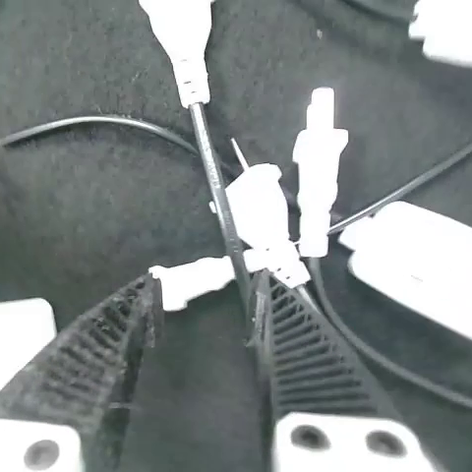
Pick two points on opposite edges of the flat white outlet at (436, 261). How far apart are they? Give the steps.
True size ≈ 3.0 cm
Endpoints: (413, 311), (456, 222)
Size in pixels = √((456 − 413)² + (311 − 222)²) = 99 px
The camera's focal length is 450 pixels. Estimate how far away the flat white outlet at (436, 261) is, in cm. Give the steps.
Distance from the camera = focal length × true size ÷ size in pixels = 450 × 3.0 ÷ 99 = 13.6 cm
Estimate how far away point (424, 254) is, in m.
0.136
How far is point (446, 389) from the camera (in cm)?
15.9
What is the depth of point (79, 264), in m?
0.168
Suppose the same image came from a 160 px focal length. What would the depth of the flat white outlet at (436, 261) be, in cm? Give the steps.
Distance from the camera = focal length × true size ÷ size in pixels = 160 × 3.0 ÷ 99 = 4.8 cm
